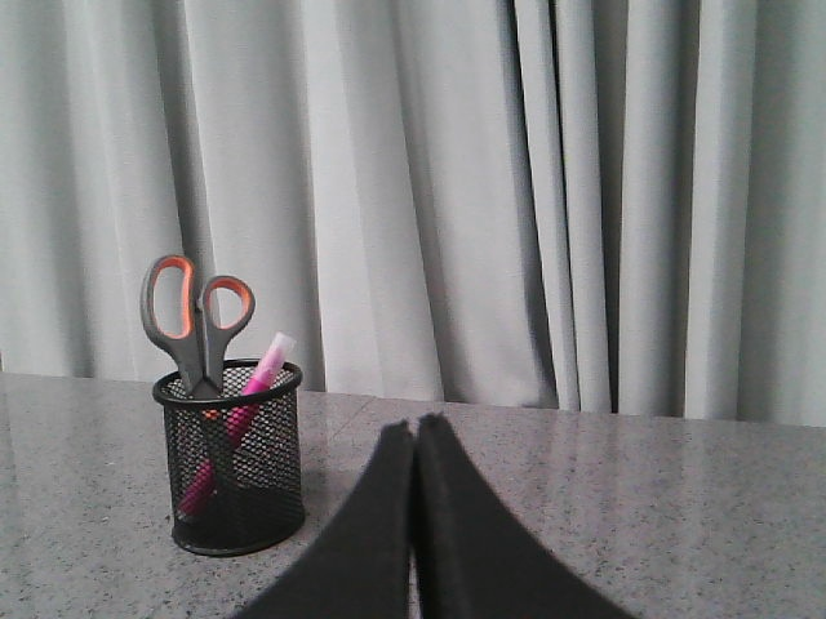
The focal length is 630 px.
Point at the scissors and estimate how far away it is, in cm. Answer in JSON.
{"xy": [196, 348], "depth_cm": 42.5}
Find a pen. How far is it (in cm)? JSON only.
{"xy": [196, 497], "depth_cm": 37.7}
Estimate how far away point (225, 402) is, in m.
0.357
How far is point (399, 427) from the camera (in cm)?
11.0
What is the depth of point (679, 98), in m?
0.573
